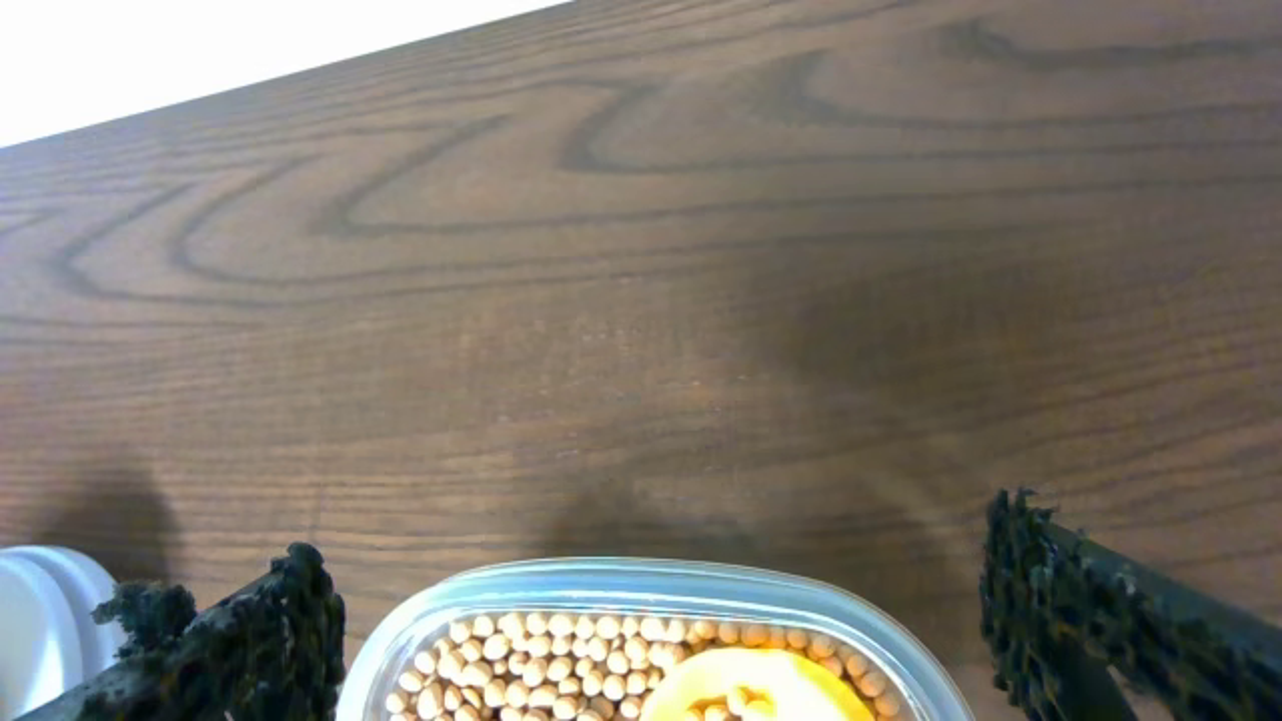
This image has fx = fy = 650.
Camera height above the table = 239 mm
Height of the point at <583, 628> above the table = 51 mm
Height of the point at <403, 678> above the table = 64 mm
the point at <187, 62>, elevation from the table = 23 mm
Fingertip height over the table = 142 mm
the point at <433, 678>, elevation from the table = 60 mm
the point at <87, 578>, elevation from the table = 21 mm
